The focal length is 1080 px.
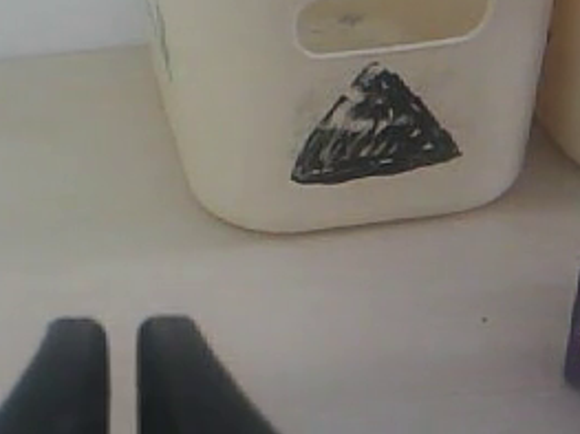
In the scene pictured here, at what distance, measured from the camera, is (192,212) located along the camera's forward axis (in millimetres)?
515

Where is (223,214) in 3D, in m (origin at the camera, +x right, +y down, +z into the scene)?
(-0.030, -0.001, 0.498)

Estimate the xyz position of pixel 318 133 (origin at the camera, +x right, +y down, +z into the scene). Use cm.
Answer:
(1.2, -3.6, 46.6)

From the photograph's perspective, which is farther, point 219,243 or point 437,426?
point 219,243

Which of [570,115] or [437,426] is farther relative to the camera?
[570,115]

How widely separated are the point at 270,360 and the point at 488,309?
0.094m

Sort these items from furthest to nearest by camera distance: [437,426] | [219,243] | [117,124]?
1. [117,124]
2. [219,243]
3. [437,426]

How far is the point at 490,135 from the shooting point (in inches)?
19.41

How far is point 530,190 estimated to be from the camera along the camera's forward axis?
538 millimetres

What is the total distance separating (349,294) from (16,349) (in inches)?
5.51

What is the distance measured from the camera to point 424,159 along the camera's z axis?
1.600 ft

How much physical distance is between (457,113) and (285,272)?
0.328ft

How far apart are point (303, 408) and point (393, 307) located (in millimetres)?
73

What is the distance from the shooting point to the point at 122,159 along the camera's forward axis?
1.833ft

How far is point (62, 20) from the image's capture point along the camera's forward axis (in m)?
0.665

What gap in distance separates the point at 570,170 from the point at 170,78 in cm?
20.0

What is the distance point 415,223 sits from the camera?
20.15 inches

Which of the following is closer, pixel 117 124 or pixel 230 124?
pixel 230 124

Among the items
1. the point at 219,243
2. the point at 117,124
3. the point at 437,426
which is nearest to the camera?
the point at 437,426

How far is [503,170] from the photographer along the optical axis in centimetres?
51.3

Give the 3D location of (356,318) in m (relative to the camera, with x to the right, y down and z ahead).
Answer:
(0.026, 0.041, 0.452)

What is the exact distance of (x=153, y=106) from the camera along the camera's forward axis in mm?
610

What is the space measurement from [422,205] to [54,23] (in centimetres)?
28.6
